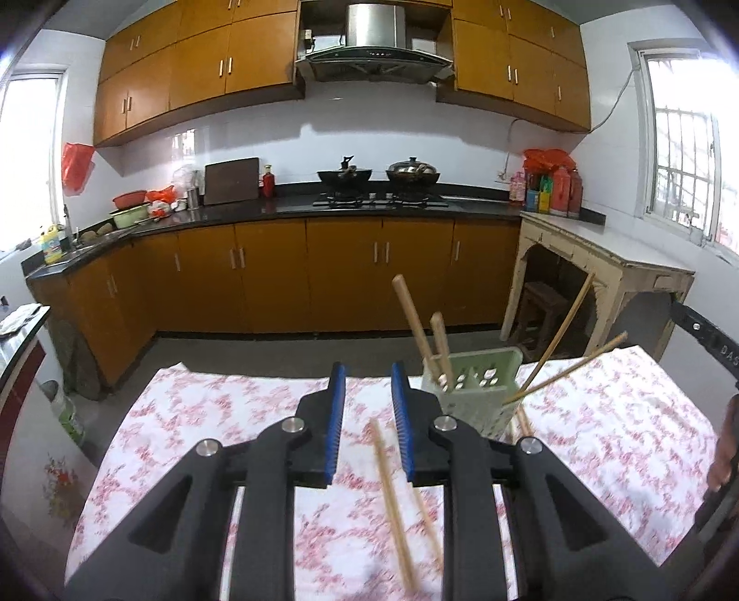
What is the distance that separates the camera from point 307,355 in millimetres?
1559

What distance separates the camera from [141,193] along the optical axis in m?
1.469

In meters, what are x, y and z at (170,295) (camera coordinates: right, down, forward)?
(-1.240, -0.038, 1.466)

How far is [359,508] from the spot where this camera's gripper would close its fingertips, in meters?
0.265

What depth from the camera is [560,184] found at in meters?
1.493

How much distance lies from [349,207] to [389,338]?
31.75 inches

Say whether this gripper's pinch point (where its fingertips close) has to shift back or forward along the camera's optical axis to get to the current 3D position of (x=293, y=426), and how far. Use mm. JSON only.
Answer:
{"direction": "back", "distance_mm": 52}

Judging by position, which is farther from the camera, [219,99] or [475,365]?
[219,99]

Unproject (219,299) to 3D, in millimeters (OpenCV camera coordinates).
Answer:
(-882, -11, 1513)

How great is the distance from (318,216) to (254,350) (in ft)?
2.834

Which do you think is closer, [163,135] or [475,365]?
[475,365]

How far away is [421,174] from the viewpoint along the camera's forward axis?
1464 mm

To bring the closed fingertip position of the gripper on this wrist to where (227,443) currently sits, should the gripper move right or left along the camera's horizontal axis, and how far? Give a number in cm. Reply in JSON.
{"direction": "left", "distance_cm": 21.1}

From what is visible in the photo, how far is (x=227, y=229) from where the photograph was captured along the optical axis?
4.356 ft

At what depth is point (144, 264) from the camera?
4.430ft

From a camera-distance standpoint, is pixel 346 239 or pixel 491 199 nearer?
pixel 346 239

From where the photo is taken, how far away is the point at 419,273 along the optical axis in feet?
5.037

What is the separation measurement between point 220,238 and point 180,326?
2.345 ft

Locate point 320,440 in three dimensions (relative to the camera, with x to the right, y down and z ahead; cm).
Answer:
(-1.4, 4.2, 7.7)

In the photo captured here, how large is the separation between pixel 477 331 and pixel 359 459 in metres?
1.591

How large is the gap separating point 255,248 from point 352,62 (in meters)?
1.173

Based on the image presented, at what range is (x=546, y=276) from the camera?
156.5 cm

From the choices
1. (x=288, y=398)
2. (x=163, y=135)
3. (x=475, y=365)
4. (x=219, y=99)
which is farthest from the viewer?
(x=163, y=135)

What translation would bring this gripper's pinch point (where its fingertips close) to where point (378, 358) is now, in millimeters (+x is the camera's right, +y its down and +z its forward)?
(57, 275, 1416)

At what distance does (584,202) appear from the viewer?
1589mm

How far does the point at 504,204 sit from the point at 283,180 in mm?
1551

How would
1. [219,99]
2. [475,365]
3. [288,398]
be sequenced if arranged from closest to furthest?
[475,365], [288,398], [219,99]
